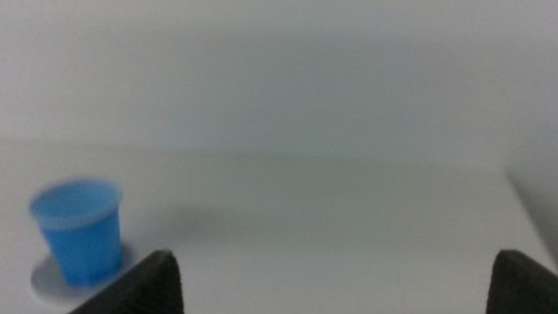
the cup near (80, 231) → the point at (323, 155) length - 0.341 m
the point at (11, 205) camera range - 0.571 m
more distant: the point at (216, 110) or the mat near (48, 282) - the point at (216, 110)
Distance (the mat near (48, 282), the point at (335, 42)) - 0.389 m
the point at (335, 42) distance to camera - 0.592 m
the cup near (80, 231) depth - 0.409 m
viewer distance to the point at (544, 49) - 0.570 m
